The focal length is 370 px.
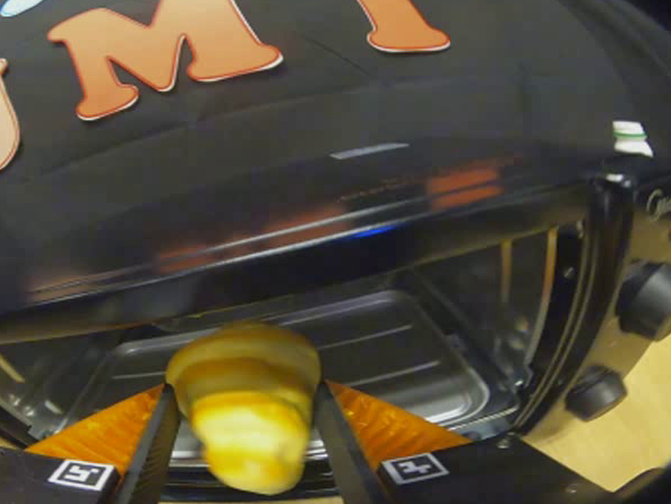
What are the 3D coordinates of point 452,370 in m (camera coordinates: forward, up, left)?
(0.181, -0.069, -0.065)

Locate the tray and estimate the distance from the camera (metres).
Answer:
(392, 350), 0.209 metres

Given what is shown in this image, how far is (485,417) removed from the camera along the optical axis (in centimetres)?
14.8

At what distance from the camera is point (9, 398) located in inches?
5.32

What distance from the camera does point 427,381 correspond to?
179 mm

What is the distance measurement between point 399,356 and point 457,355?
0.111 ft

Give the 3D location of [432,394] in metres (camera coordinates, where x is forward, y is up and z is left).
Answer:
(0.169, -0.079, -0.052)

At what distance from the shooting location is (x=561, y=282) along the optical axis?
4.16 inches

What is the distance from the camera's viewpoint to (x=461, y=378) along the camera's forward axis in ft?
0.569

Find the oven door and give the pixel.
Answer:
(148, 276)

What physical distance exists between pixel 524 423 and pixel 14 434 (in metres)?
0.276

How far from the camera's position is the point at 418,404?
0.165m

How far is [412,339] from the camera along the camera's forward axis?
0.215 metres

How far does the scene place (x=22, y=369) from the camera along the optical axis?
15.3 cm

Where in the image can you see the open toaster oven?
(301, 225)

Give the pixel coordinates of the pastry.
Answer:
[244, 407]
